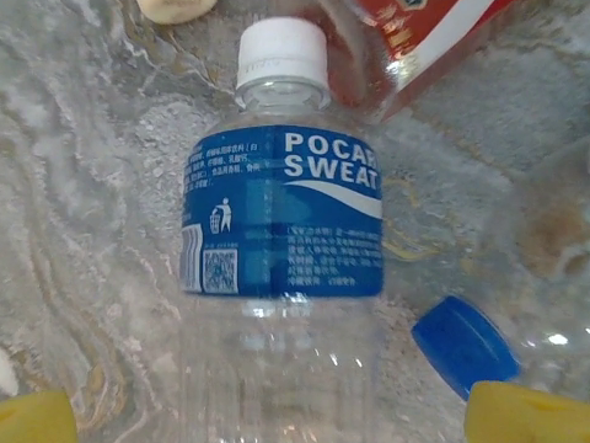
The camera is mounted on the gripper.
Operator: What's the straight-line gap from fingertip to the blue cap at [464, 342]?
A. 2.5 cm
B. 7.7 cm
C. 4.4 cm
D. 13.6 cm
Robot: B.
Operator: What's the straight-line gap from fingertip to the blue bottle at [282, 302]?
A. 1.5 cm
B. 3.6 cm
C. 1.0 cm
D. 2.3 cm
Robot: B.
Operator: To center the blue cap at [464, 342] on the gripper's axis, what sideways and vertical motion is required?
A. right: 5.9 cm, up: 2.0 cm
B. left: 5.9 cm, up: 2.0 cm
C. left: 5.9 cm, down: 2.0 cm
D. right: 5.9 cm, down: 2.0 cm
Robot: D.
